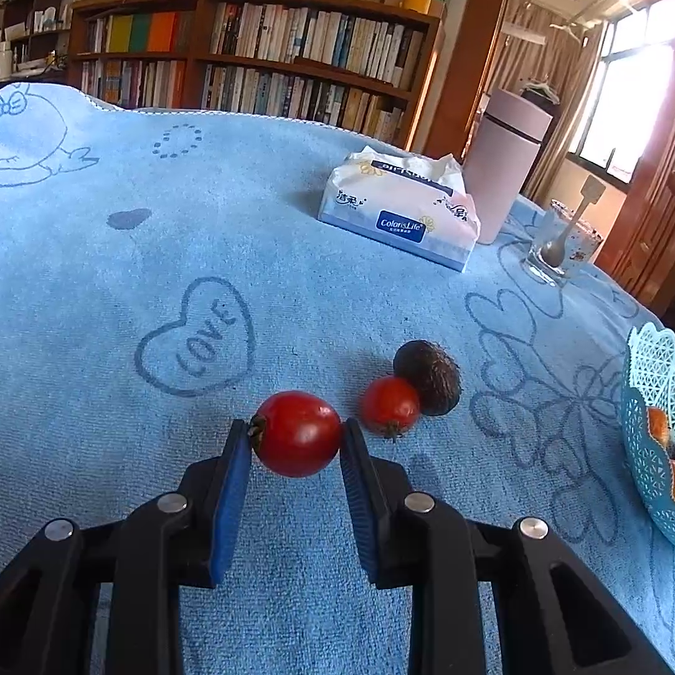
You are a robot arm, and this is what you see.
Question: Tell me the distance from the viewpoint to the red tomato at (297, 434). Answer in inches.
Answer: 4.4 in

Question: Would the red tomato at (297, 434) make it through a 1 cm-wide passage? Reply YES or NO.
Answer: NO

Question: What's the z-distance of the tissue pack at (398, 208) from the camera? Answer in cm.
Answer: 27.2 cm

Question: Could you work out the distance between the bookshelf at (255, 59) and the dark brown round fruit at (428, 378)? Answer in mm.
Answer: 1314 mm

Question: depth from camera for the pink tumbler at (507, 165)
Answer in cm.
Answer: 29.7 cm

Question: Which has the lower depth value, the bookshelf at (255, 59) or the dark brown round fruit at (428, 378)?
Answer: the dark brown round fruit

